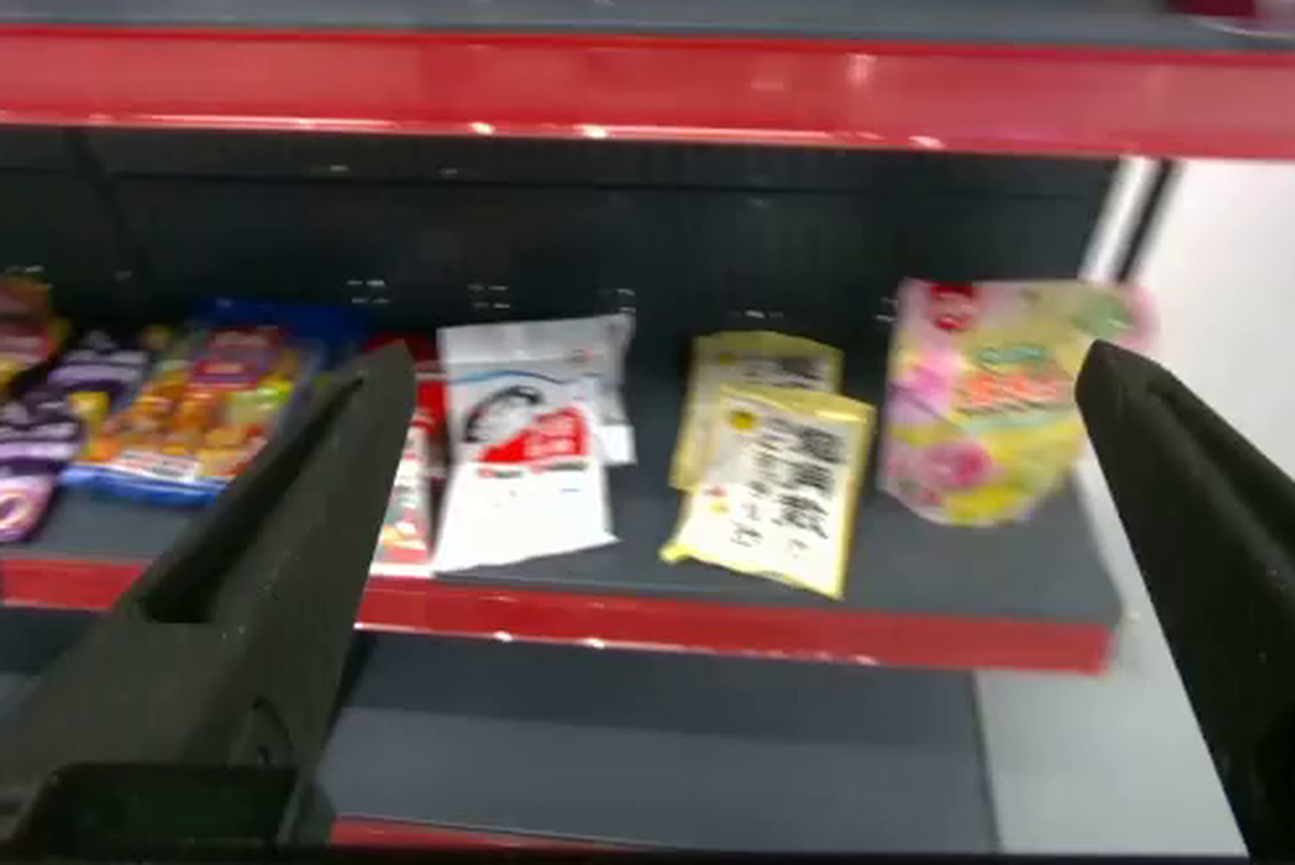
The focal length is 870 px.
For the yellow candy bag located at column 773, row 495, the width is 12.8 cm.
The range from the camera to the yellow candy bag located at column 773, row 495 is 69.3 cm.
